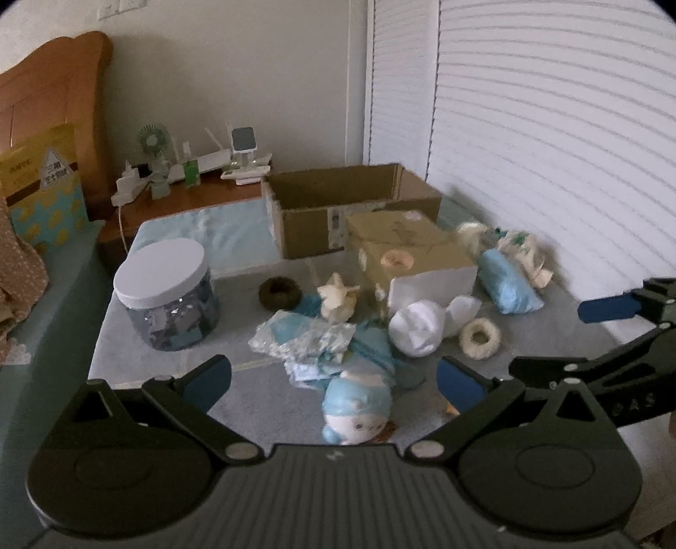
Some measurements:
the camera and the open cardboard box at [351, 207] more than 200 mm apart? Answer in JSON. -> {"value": true}
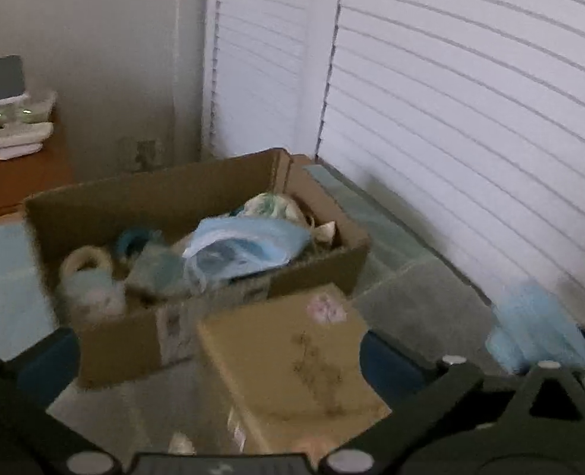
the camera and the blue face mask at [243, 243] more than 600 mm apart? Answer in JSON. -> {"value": false}
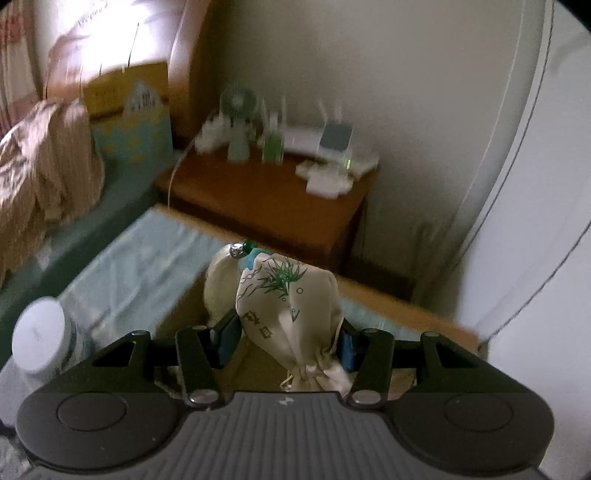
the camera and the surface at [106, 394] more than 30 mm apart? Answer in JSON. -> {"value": true}
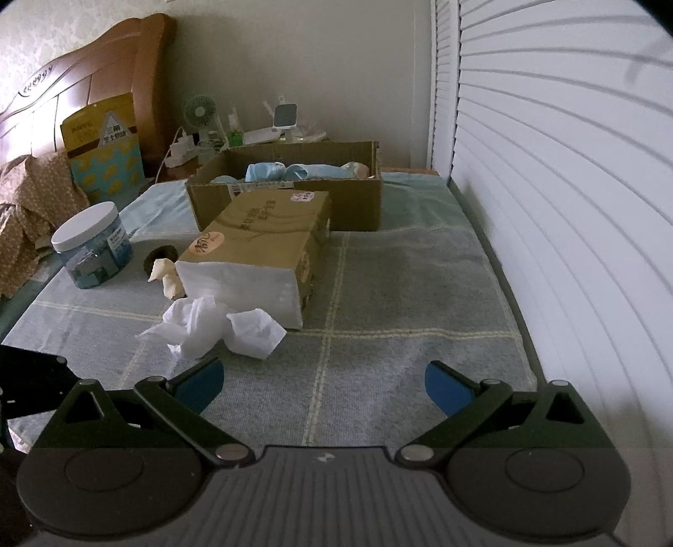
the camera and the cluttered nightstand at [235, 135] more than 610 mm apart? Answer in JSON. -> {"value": true}
